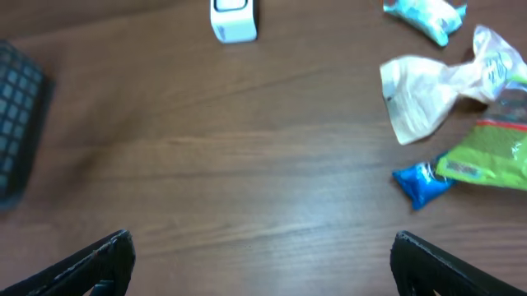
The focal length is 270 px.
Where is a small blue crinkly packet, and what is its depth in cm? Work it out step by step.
Location: (422, 182)
Edge pixels: (415, 165), (435, 197)
Size in the image = √((435 − 415)² + (197 − 165)²) = 38 px
Real size ≈ 4.9 cm
Depth = focal length × real size / size in the image = 270 × 4.9 / 38 = 34.8 cm
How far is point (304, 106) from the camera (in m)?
0.479
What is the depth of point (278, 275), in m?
0.391
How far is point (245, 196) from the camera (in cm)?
44.7
